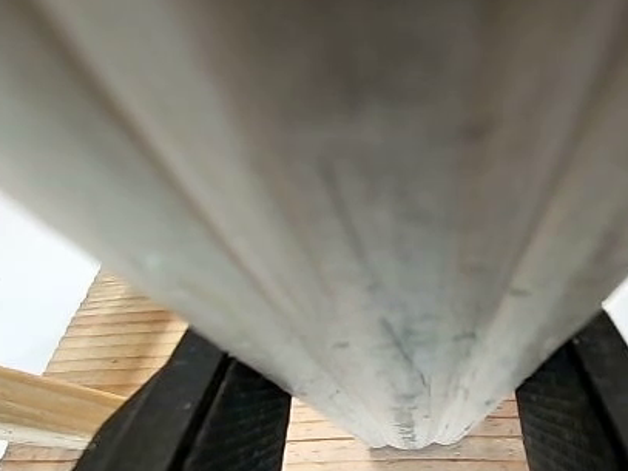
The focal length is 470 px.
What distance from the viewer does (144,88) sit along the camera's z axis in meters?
0.040

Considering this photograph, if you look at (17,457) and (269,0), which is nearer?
(269,0)

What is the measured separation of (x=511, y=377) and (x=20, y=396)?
14.6 centimetres

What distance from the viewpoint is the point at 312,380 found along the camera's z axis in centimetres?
7.4

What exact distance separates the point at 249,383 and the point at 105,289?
0.187 metres

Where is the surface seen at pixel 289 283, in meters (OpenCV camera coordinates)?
(-0.003, 0.006, 0.057)

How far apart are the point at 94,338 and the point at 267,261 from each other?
194 mm

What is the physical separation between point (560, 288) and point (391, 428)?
2.16 inches

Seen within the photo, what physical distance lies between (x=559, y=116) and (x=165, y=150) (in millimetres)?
34

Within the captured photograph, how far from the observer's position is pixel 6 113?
0.044m

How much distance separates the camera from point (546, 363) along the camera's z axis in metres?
0.066

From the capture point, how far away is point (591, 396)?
56 mm

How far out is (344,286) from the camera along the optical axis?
56 mm

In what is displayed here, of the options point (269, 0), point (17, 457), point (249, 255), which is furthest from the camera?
point (17, 457)

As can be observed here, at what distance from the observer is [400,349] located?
6.3 cm

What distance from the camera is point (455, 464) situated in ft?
0.424

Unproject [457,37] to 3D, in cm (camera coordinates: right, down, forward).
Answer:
(1.0, -1.4, 3.3)

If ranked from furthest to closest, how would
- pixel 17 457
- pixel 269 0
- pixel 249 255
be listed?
pixel 17 457
pixel 249 255
pixel 269 0

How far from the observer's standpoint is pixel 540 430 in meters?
0.069

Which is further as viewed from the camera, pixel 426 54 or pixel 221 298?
pixel 221 298

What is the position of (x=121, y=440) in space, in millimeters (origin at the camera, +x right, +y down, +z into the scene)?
(-24, 26, 63)

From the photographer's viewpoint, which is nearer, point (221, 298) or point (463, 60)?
point (463, 60)

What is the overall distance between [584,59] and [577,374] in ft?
0.143
